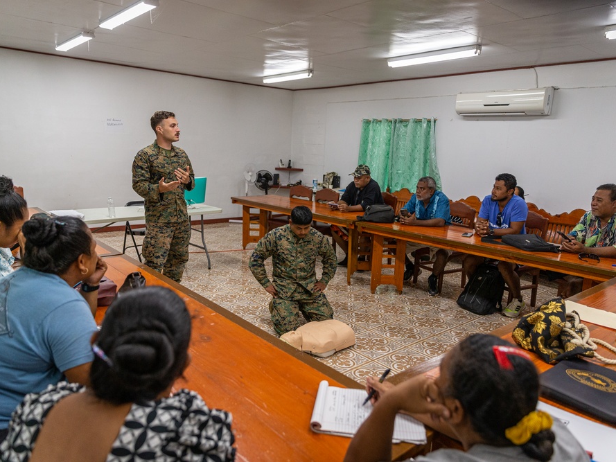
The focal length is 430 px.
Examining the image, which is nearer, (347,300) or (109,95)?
(347,300)

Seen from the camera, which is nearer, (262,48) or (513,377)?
(513,377)

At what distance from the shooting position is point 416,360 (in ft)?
10.1

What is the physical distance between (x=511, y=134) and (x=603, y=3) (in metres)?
2.76

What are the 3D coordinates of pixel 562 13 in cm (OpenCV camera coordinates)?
(193, -165, 328)

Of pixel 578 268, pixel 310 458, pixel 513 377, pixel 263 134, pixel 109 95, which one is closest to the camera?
pixel 513 377

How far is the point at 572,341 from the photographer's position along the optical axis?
168 cm

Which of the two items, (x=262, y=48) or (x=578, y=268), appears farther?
(x=262, y=48)

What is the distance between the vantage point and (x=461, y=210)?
16.2ft

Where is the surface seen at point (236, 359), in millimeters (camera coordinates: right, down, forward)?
(-264, 474, 1605)

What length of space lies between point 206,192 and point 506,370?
746 cm

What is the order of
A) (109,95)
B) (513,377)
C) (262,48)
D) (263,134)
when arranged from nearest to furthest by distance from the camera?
1. (513,377)
2. (262,48)
3. (109,95)
4. (263,134)

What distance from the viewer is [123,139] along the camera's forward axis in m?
6.85

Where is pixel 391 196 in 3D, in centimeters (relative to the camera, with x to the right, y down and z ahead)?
(103, -43, 530)

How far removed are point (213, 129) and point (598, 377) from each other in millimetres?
7301

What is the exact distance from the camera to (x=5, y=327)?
45.1 inches

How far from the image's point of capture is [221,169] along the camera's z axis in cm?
808

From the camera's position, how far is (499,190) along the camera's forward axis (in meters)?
4.01

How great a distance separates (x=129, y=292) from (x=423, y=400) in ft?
2.29

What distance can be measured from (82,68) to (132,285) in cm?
553

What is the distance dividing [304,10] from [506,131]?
3.50 m

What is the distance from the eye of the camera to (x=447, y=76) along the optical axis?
20.6 feet

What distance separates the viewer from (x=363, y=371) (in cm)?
289
